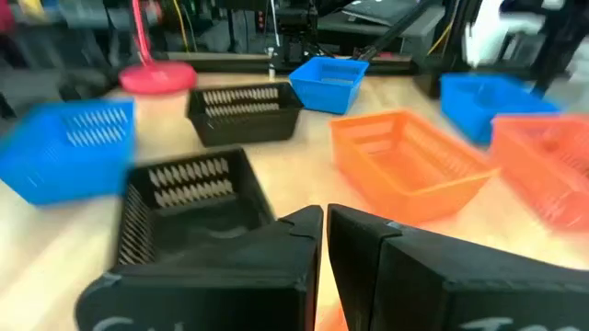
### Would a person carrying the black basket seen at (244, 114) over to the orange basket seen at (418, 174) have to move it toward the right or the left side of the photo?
right

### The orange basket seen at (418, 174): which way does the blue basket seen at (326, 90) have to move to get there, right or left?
right

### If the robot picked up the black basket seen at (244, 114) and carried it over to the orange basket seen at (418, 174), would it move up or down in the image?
down

